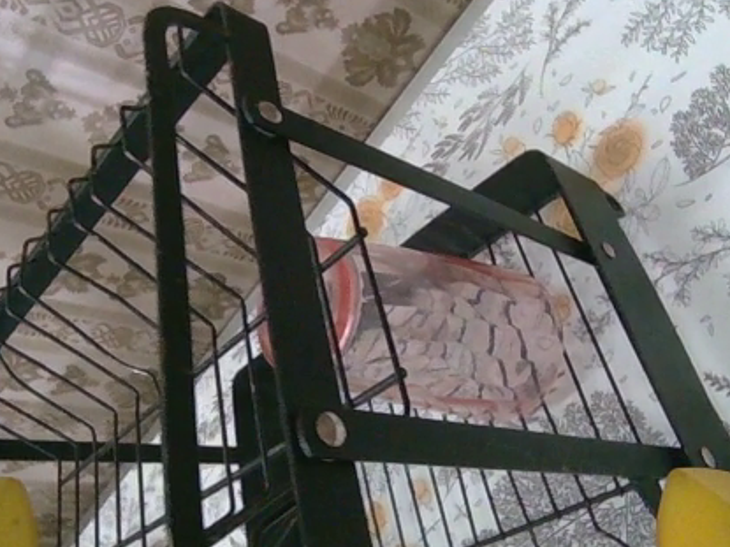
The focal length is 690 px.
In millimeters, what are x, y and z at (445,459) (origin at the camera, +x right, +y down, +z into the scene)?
(19, 45, 168)

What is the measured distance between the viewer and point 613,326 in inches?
14.33

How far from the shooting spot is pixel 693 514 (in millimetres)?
89

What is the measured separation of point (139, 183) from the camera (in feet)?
1.727

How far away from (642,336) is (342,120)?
0.338m

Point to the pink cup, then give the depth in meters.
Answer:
(447,333), 0.313 meters

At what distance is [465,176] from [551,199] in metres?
0.124

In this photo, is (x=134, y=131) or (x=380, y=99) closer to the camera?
(x=134, y=131)

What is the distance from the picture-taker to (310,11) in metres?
0.474

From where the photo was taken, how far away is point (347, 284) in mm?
279

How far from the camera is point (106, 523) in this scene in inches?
29.73

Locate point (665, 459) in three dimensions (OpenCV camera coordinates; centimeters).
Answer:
(9.8, 6.1, 22.9)

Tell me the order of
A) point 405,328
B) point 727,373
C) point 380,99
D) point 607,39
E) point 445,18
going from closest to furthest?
1. point 405,328
2. point 727,373
3. point 607,39
4. point 445,18
5. point 380,99

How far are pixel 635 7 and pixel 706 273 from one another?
0.526 ft

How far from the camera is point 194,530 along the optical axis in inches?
5.00

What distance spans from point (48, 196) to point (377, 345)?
1.099ft

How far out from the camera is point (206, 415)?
2.095ft

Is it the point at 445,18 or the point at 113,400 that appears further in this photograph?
the point at 113,400
